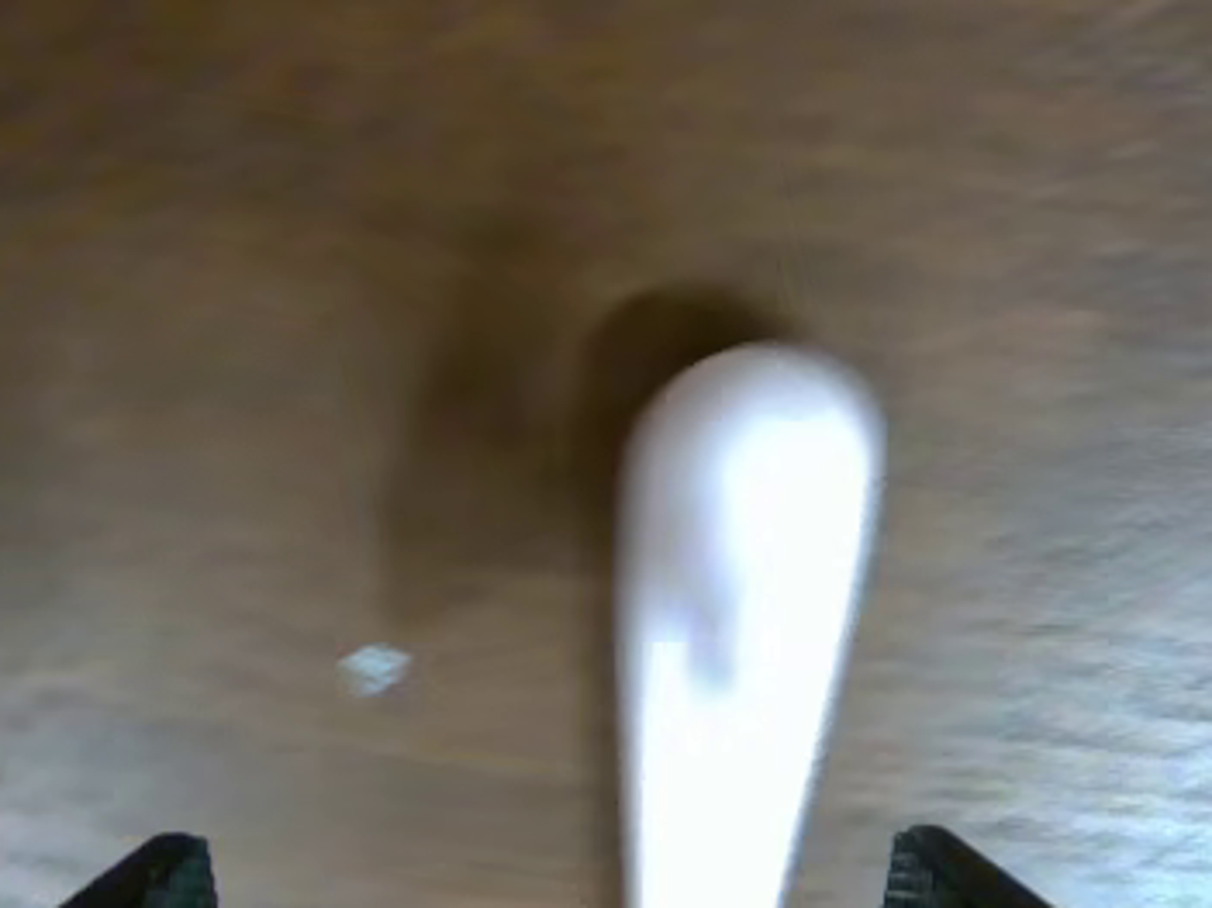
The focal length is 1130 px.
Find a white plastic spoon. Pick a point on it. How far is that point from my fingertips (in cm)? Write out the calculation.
Where the fingertips would meet: pixel (550, 890), depth: about 9.5 cm
White plastic spoon: pixel (757, 440), depth: about 10.2 cm
Forward = object depth - fingertip depth = 10.2 - 9.5 = 0.7 cm
Right of the fingertips: about 1.9 cm
Down from the fingertips: about -3.9 cm
Distance = sqrt(forward^2 + right^2 + down^2) = sqrt(0.7^2 + 1.9^2 + (-3.9)^2) = 4.4 cm
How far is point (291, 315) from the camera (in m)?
0.104
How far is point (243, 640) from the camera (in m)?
0.115
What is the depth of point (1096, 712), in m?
0.119
